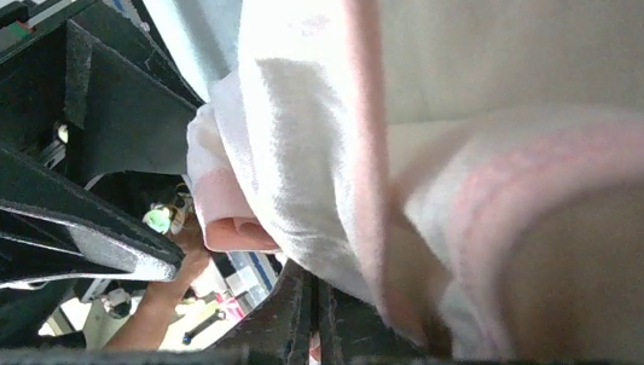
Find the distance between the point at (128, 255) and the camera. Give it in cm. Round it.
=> That's 15cm.
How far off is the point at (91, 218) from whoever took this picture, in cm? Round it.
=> The point at (91, 218) sits about 15cm away.
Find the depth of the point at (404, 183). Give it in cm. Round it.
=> About 9cm from the camera.
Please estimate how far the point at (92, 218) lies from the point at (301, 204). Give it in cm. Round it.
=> Looks like 7cm.
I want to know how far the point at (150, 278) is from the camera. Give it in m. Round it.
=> Roughly 0.16m from the viewpoint.
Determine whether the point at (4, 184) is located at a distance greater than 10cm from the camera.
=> yep
